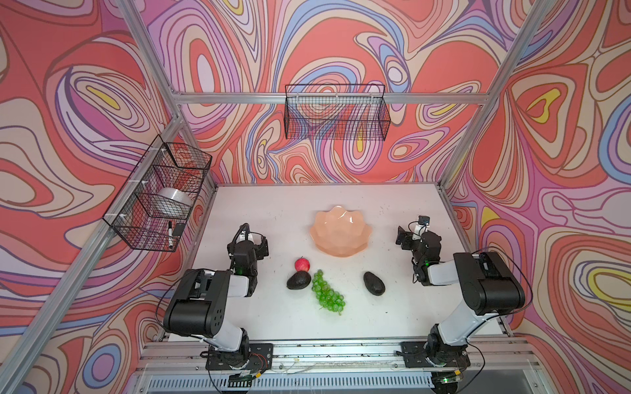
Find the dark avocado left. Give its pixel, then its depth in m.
(299, 280), 0.854 m
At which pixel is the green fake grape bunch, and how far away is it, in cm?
(333, 300), 82.2 cm
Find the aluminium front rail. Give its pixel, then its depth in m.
(482, 358), 0.669 m
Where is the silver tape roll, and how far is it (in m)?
(184, 198), 0.753 m
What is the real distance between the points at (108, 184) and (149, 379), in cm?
57.7
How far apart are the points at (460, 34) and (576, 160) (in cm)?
51.6
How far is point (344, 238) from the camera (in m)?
1.037
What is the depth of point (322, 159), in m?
1.176
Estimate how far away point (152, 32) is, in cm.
76.1
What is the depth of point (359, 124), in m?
1.045
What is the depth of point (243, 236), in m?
0.809
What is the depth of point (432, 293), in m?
0.883
